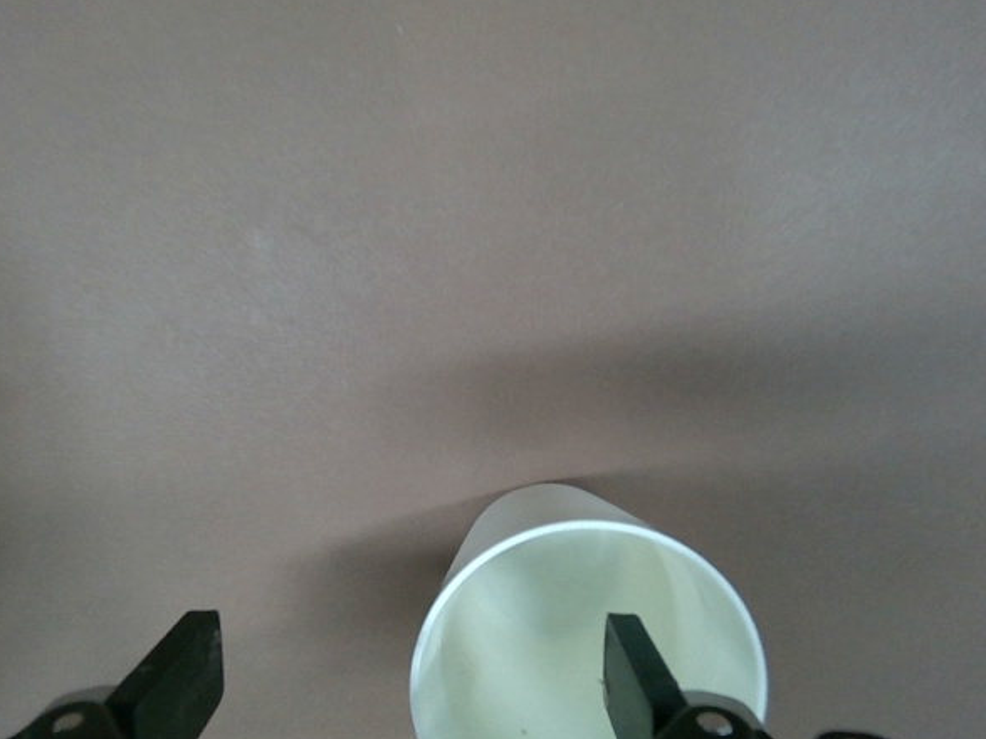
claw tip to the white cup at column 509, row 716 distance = 44 mm
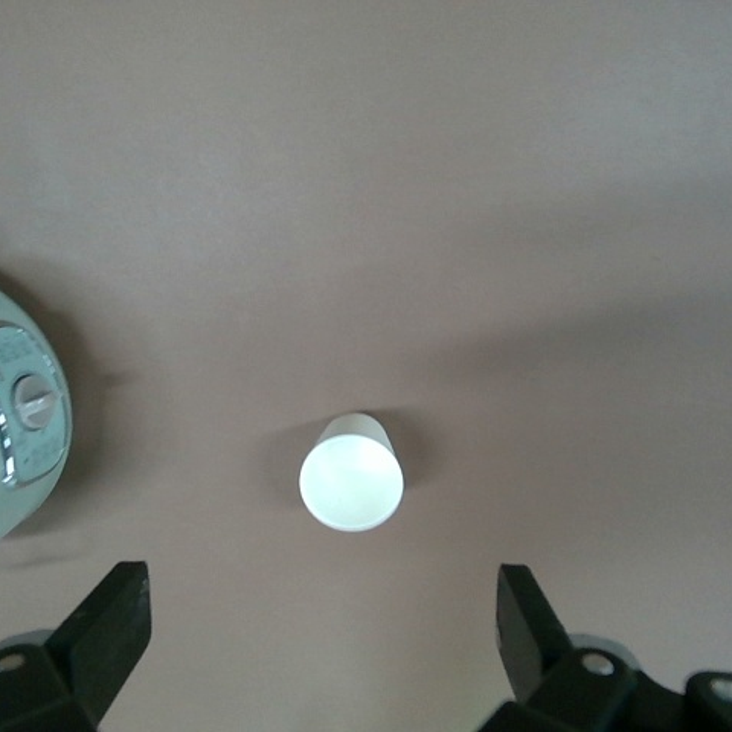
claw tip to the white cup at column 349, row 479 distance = 273 mm
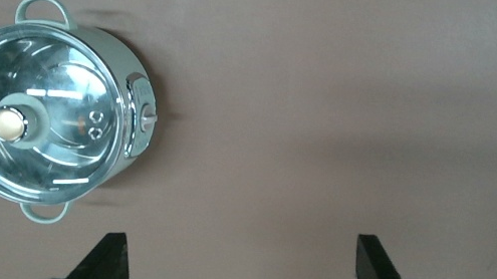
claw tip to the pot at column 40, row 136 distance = 410 mm
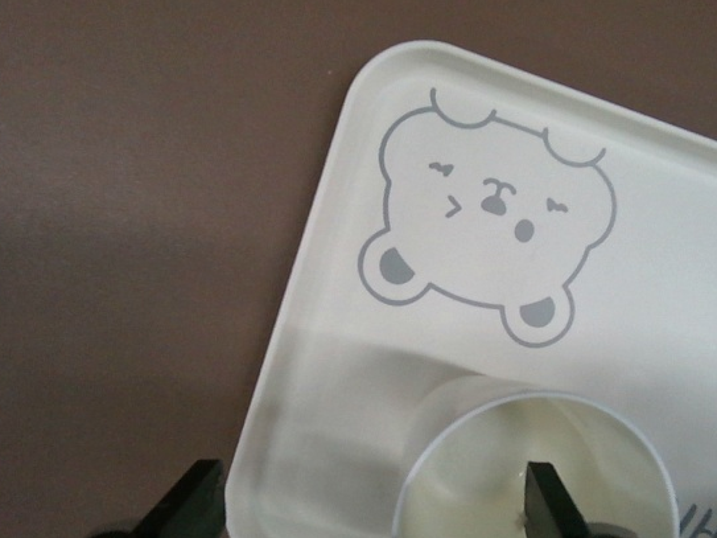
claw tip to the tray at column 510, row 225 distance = 117 mm
